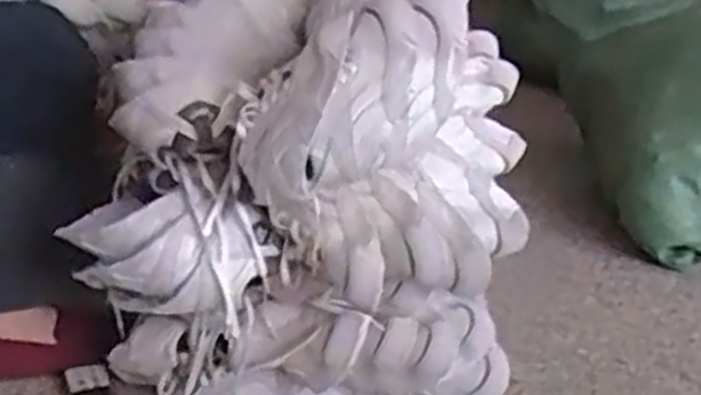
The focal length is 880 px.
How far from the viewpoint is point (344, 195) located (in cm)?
92.0

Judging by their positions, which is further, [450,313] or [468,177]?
[450,313]

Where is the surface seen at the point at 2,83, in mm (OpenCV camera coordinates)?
(-398, -130, 1070)

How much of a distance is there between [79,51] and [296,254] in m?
0.380

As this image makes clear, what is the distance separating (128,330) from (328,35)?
1.760 ft

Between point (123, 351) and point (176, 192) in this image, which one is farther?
point (123, 351)

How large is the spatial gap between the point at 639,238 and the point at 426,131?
86.4cm

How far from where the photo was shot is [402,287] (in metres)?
0.962

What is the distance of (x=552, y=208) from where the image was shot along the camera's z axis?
5.874 ft

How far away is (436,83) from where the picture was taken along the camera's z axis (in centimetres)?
88.6

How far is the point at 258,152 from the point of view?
0.862 meters

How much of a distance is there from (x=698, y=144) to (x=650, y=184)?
0.121m

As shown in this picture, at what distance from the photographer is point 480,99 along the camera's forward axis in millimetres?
1069

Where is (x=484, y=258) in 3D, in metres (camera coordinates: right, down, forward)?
(0.151, 0.069, 0.983)

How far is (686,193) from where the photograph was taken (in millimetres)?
1489

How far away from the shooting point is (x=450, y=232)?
94.7cm

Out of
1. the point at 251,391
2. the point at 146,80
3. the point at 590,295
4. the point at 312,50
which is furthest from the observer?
the point at 590,295

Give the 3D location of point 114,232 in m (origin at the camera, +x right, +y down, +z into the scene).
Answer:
(-0.245, 0.037, 0.954)

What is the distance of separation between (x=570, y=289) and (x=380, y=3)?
33.11 inches

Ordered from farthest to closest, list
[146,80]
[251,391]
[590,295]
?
[590,295], [251,391], [146,80]

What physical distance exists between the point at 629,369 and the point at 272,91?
0.783m

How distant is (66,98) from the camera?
1.087 metres

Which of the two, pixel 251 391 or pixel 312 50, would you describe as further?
pixel 251 391
